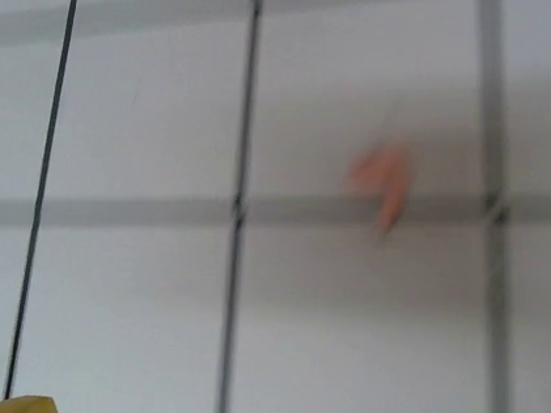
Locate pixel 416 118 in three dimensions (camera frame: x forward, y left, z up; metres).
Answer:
(0.202, -0.055, 0.034)

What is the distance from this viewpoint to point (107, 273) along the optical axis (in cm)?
22.4

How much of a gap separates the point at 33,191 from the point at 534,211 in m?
0.216

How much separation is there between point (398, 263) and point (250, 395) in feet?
0.244

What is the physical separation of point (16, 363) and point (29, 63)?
147 mm

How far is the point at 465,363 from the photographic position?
17.3 centimetres

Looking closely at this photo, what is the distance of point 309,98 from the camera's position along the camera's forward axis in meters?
0.217

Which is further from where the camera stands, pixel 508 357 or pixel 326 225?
pixel 326 225

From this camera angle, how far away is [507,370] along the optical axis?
16.9 cm

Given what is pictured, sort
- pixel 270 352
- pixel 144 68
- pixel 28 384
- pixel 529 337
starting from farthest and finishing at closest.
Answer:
1. pixel 144 68
2. pixel 28 384
3. pixel 270 352
4. pixel 529 337

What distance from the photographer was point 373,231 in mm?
194

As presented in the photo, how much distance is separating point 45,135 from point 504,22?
21.0 centimetres

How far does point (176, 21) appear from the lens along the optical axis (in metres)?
0.248

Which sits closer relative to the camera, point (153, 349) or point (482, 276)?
point (482, 276)

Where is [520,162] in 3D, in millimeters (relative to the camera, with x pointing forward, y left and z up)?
(185, -90, 16)

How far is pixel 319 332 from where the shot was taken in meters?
0.191

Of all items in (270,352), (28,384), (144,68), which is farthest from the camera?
(144,68)

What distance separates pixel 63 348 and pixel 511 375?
0.582 feet

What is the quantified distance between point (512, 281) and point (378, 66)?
100 millimetres

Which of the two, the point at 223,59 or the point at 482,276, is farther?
the point at 223,59

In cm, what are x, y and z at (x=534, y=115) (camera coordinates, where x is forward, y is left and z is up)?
(18.8, -9.6, 3.4)

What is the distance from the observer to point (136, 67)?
0.248 metres

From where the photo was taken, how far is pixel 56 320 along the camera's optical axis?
0.225m
